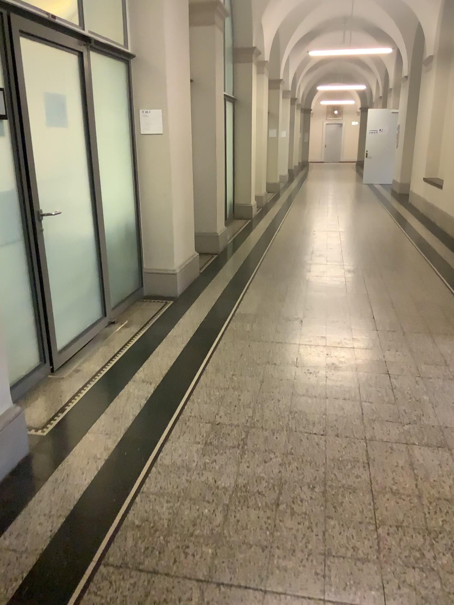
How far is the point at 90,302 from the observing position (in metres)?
3.95

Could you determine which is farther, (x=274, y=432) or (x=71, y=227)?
(x=71, y=227)

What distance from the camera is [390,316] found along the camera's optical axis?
4391 mm

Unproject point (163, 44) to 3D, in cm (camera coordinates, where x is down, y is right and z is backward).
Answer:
(-216, -54, -434)

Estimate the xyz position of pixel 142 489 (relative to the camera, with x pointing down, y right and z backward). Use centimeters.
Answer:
(86, -37, -224)

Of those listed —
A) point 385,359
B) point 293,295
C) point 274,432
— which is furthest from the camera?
point 293,295

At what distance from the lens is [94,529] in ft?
6.58

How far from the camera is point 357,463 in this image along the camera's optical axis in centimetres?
240

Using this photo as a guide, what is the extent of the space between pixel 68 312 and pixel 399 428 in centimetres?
229

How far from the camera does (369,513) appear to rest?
2.09 meters

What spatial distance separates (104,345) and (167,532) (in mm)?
2059

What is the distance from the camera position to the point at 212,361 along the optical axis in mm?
3539

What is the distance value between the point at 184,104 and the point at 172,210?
0.97 meters

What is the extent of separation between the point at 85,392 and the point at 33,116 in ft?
5.58

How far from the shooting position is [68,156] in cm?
347

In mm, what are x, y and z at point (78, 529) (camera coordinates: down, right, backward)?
(931, -590, -2008)

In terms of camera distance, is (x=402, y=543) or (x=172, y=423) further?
(x=172, y=423)

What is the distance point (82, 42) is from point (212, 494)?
10.2ft

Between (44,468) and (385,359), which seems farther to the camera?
(385,359)

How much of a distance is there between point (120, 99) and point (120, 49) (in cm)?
43

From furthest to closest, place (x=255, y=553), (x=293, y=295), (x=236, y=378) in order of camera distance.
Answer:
(x=293, y=295) → (x=236, y=378) → (x=255, y=553)

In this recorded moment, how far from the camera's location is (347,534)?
6.49 ft

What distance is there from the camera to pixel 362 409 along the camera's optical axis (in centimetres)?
288
